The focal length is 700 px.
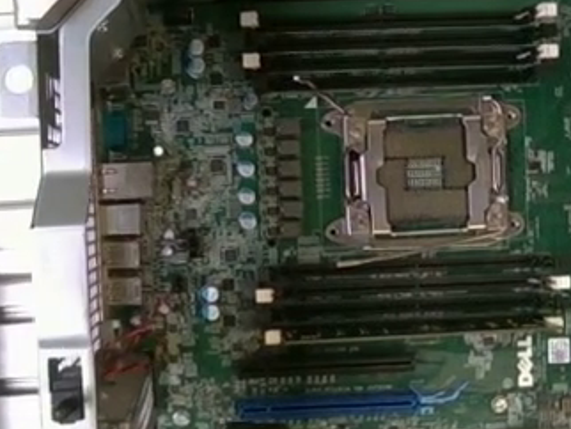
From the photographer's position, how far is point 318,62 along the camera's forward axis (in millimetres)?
360

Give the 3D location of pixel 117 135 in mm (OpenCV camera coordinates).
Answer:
(-84, -39, 345)

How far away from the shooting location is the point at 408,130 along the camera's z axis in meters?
0.36

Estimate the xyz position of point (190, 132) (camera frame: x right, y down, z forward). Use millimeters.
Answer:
(-48, -42, 353)

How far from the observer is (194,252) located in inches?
13.74

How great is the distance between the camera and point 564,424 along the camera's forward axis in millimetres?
377

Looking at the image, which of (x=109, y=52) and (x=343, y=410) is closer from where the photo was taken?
(x=109, y=52)

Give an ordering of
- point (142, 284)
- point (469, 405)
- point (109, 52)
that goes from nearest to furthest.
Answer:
point (109, 52) < point (142, 284) < point (469, 405)

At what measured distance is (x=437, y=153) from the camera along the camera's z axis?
0.37 meters

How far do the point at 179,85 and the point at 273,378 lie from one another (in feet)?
0.51

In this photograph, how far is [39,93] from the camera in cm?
21.6

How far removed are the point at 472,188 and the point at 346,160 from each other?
6.6cm

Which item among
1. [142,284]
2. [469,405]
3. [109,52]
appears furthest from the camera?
[469,405]

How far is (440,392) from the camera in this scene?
36.4 cm

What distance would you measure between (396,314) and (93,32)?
21.3 centimetres

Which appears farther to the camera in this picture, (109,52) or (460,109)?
(460,109)

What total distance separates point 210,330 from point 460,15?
204 mm

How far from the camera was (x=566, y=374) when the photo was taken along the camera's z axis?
37.7 centimetres

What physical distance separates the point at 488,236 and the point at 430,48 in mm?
100

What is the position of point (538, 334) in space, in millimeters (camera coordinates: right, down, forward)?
(130, 62, 376)

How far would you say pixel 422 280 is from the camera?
364 millimetres

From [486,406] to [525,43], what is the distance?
0.19 m
